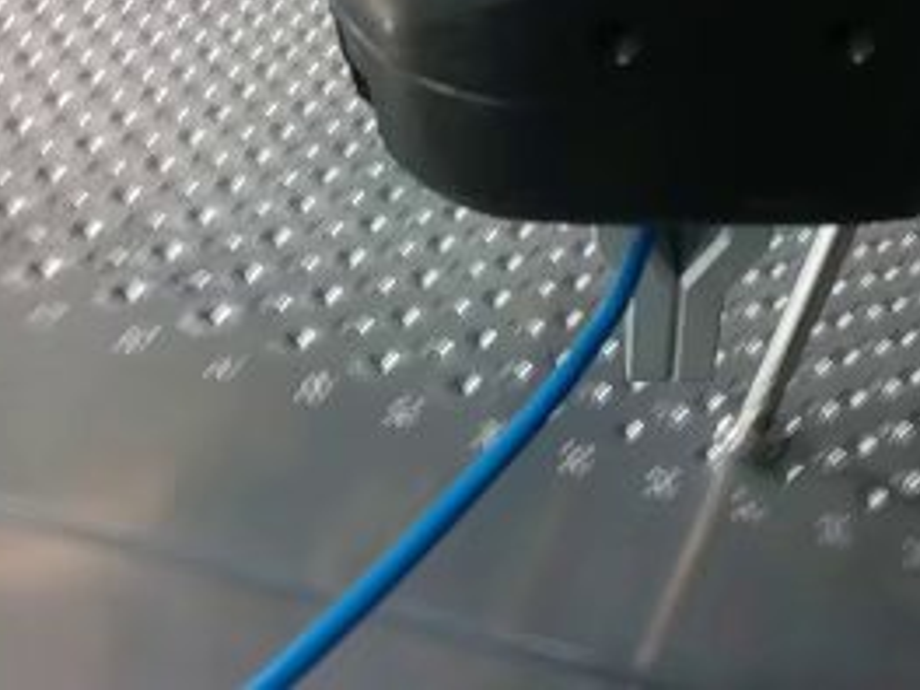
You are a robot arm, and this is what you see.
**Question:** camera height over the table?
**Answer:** 0.153 meters

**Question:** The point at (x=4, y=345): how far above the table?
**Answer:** 0.000 meters

